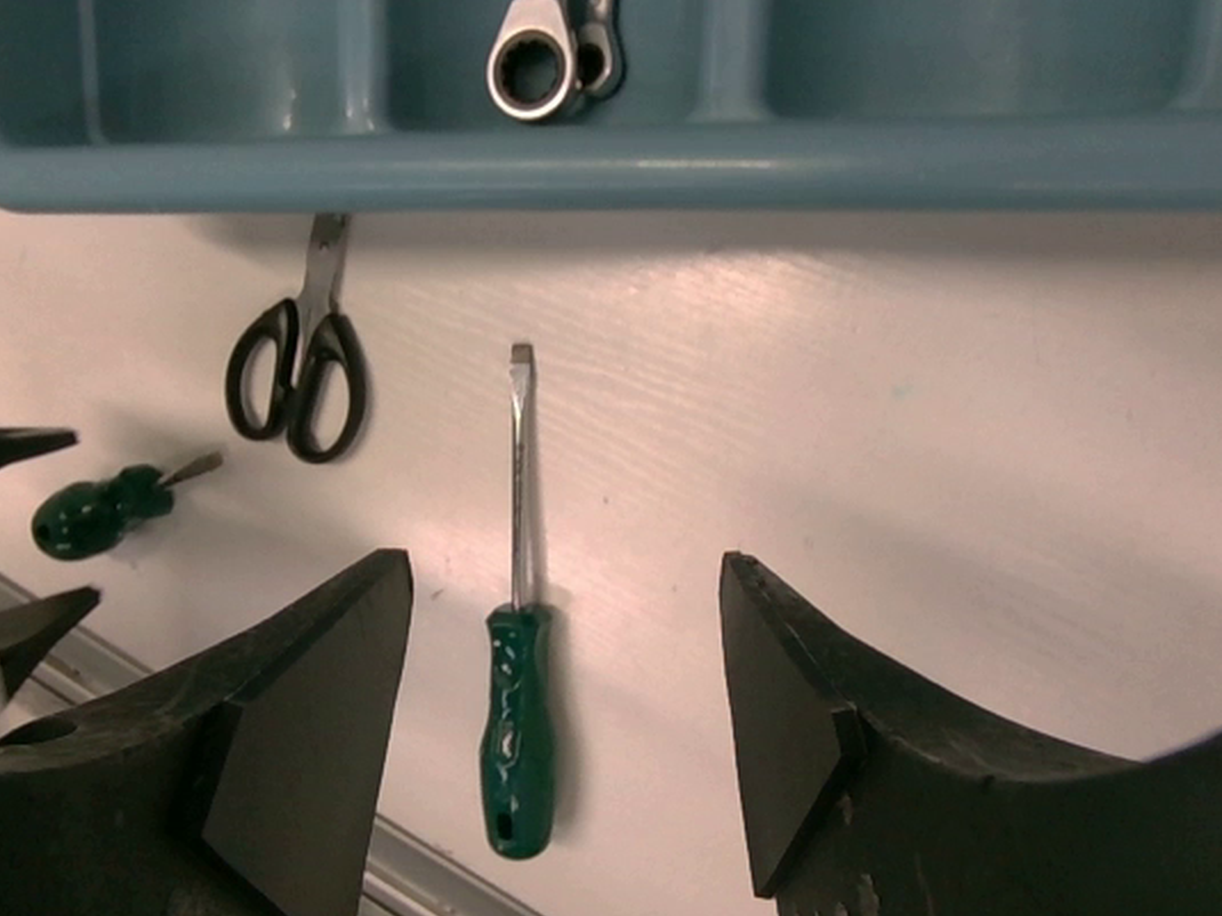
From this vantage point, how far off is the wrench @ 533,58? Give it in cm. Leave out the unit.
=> 30
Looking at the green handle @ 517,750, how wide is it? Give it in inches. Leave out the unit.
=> 1
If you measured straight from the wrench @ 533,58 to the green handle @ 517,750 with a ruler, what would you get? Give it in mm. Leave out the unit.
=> 247
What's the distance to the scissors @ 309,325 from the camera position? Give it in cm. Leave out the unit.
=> 36
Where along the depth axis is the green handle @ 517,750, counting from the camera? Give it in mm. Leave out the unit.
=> 334
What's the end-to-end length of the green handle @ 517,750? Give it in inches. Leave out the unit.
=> 4
